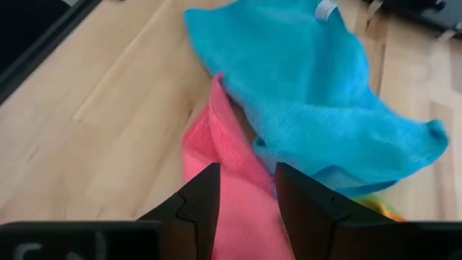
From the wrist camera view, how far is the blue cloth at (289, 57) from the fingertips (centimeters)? 18.3
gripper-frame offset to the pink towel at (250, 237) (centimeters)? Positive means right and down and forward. 0.5, 7.9, 3.8
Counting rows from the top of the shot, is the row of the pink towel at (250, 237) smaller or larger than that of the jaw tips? larger
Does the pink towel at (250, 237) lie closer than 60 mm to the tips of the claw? no
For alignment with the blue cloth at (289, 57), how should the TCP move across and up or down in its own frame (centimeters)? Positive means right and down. 5.4, -4.2
